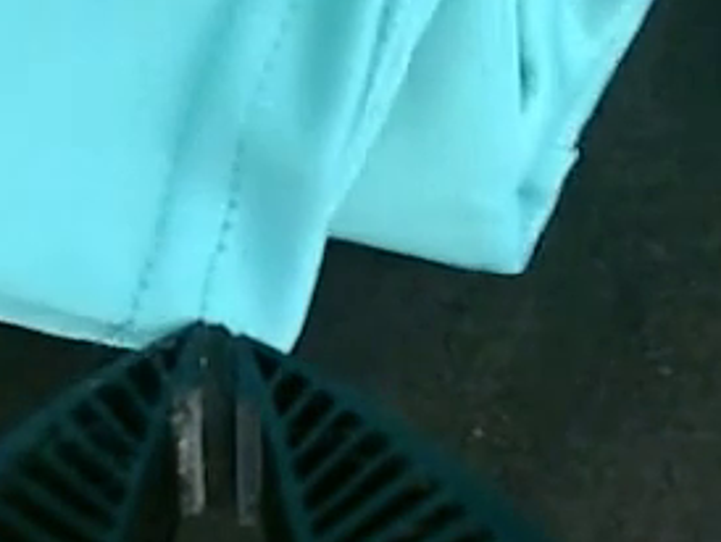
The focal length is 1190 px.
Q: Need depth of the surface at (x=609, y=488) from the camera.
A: About 18.9 centimeters.
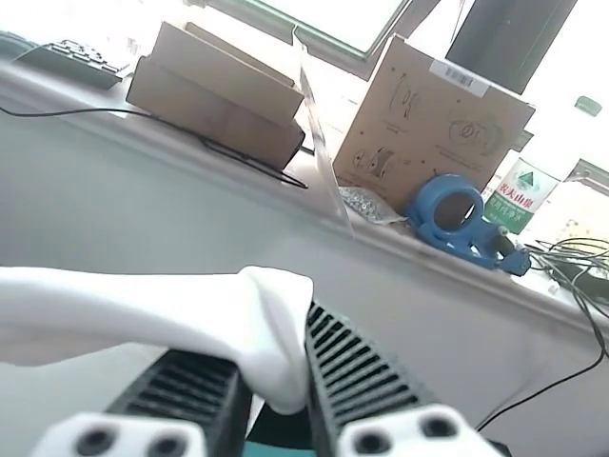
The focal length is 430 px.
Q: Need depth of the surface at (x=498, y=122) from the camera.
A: About 49.6 centimeters.
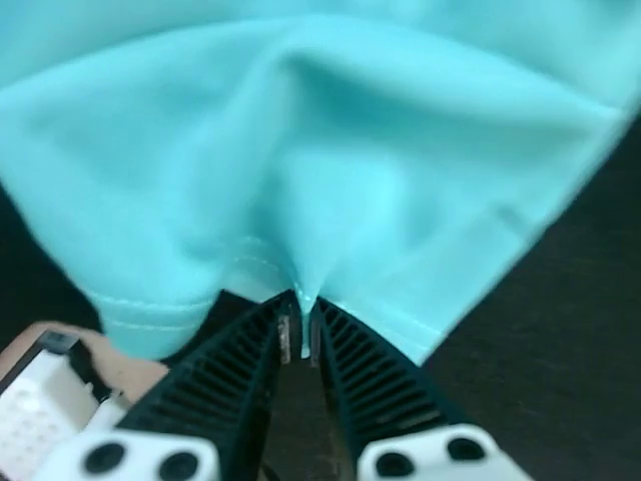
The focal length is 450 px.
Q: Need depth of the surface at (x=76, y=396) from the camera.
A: About 18.0 centimeters.
